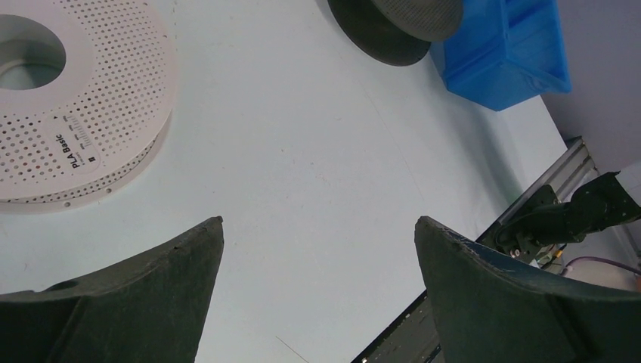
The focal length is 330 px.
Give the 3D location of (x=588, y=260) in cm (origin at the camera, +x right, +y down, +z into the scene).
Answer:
(48.8, 14.5, 59.2)

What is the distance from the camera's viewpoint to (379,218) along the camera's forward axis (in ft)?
1.329

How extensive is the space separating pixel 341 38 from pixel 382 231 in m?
0.265

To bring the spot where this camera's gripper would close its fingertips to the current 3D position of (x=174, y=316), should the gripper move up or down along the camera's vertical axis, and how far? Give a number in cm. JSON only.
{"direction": "down", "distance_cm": 2.2}

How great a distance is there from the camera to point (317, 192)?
37.2 centimetres

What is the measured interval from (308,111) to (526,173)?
1.422 feet

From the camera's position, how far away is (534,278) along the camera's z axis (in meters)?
0.076

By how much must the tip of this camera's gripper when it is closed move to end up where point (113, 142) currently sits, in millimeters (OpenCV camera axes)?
(-147, -47, 79)

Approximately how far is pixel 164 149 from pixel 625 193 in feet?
1.783

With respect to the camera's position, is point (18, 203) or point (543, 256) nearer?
point (18, 203)

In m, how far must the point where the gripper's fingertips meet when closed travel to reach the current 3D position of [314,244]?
0.213

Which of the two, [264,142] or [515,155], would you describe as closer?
[264,142]

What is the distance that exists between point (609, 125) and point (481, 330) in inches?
31.70

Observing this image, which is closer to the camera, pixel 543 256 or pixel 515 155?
pixel 543 256

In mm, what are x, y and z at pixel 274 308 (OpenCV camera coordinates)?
(-48, 125, 321)

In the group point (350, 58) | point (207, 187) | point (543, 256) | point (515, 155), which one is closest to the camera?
point (207, 187)

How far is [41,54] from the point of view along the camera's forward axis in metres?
0.260

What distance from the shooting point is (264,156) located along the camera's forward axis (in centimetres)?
35.2

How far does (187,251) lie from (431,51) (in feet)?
1.750

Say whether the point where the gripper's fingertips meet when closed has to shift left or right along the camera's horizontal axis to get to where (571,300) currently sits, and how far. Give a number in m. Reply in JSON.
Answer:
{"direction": "right", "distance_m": 0.044}

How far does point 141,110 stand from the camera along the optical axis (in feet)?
0.793

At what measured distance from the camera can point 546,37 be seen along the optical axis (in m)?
0.527

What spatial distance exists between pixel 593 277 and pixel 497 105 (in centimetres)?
36.0

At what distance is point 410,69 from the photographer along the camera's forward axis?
497 millimetres

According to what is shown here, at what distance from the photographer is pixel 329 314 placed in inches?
13.65

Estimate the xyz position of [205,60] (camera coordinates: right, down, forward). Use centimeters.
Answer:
(-12.5, -13.0, 34.5)

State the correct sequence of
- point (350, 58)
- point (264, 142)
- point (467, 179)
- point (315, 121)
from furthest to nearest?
1. point (467, 179)
2. point (350, 58)
3. point (315, 121)
4. point (264, 142)
